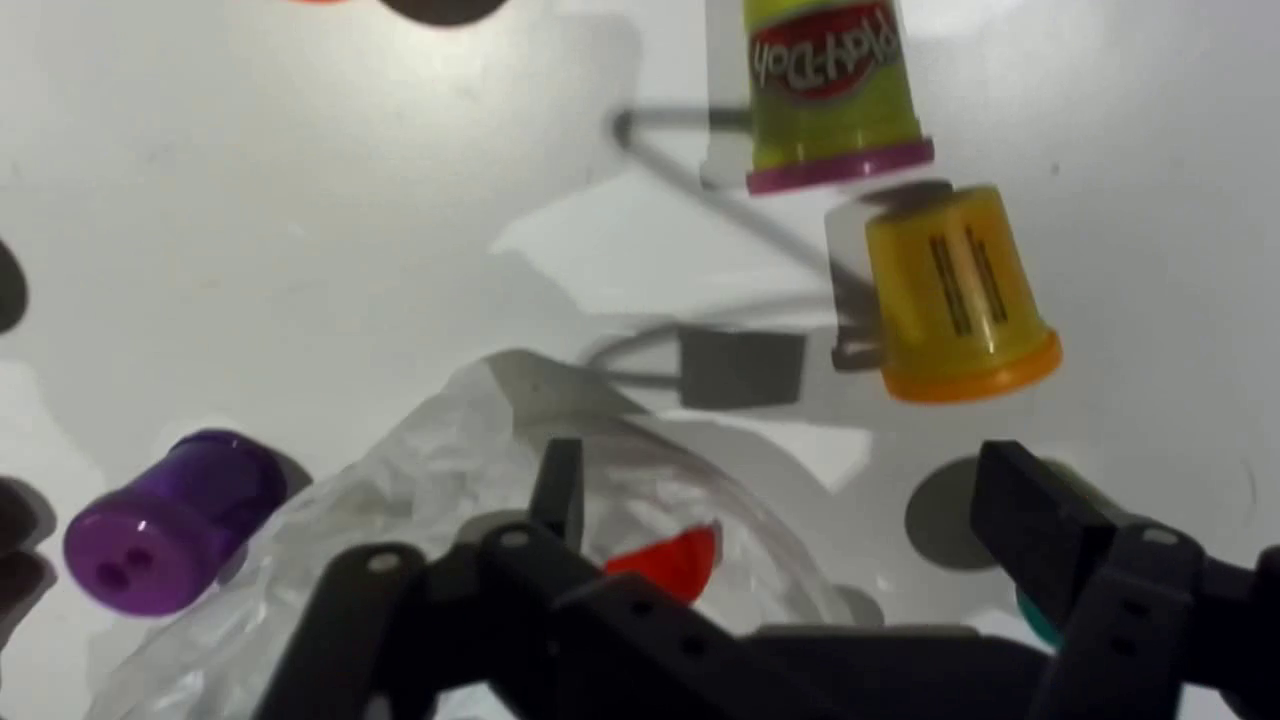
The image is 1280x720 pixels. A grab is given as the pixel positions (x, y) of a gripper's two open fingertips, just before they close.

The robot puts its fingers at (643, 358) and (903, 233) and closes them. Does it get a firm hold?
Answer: No

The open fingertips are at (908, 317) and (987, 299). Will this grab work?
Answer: No

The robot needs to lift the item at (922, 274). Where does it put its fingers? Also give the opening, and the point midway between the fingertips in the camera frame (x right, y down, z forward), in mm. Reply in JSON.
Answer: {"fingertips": [[836, 322], [1048, 248]], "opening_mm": 63, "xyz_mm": [89, -23, 220]}

